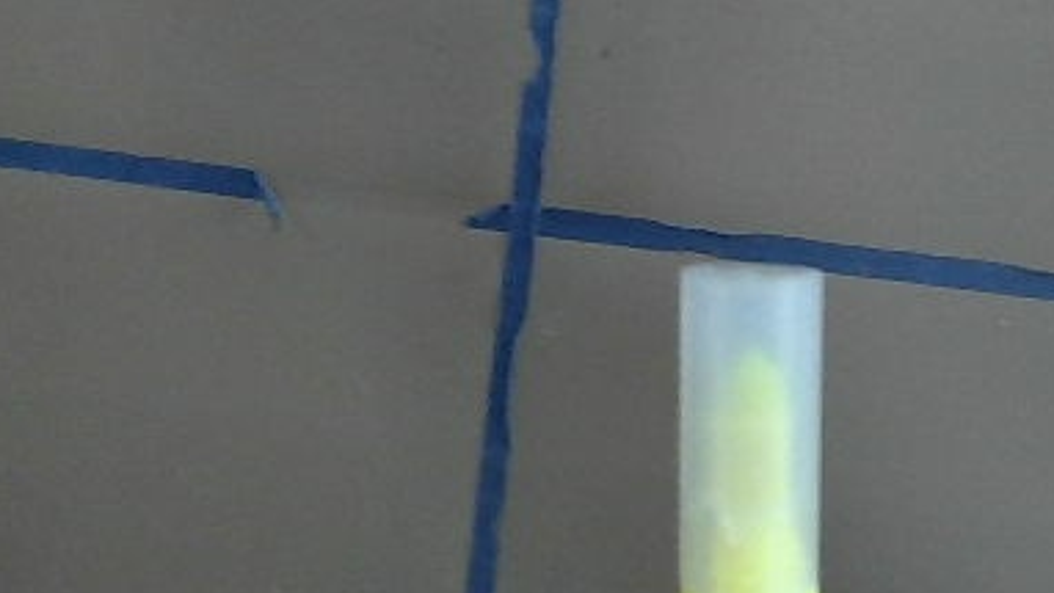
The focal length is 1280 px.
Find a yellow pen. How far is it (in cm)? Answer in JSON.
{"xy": [749, 321], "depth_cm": 13.3}
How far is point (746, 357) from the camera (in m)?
0.132
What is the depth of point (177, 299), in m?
0.429
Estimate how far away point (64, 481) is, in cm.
43.5
